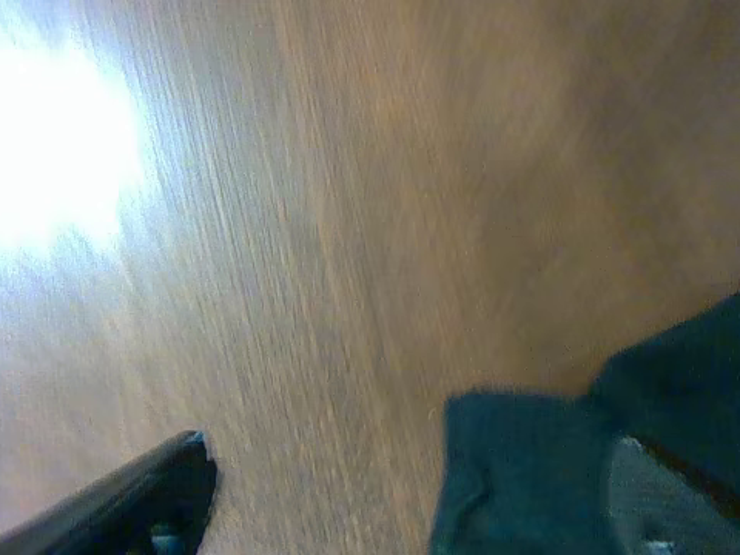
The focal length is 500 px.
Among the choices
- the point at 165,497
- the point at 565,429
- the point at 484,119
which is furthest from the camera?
the point at 484,119

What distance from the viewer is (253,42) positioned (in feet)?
0.622

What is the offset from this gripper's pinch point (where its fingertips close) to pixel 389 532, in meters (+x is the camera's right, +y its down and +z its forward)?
(-0.002, 0.039, 0.050)

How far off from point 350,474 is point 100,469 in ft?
0.240

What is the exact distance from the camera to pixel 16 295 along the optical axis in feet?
0.550

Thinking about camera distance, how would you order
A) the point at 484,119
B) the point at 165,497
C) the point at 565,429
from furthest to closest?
1. the point at 484,119
2. the point at 565,429
3. the point at 165,497

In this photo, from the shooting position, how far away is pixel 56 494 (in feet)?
0.497

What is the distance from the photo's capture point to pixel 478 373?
155mm

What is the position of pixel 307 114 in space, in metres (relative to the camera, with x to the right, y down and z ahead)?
(-0.022, -0.058, 0.181)

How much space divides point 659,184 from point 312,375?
137 mm

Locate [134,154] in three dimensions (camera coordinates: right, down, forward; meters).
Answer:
(-0.081, -0.042, 0.179)

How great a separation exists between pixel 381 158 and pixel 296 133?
3.1cm

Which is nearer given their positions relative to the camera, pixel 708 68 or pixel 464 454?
pixel 464 454

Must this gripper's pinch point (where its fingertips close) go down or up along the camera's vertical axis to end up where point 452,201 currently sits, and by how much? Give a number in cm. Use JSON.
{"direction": "up", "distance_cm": 6.1}

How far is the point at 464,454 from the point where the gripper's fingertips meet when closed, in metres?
0.061

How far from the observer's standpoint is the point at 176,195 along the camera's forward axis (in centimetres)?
17.5

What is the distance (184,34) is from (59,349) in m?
0.120

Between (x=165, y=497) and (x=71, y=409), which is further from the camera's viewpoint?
(x=71, y=409)

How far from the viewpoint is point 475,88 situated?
0.182m

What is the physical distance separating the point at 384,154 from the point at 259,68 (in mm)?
58

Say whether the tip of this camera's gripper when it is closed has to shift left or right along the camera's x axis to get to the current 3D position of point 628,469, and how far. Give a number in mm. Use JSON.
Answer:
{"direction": "right", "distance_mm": 38}

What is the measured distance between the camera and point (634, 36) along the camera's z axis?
0.186 meters

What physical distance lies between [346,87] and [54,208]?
107 mm

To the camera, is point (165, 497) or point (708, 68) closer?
point (165, 497)

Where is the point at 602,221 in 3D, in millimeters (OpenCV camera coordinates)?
(80, -19, 167)

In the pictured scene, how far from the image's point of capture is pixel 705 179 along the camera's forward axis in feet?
0.556

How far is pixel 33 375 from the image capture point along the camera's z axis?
0.161m
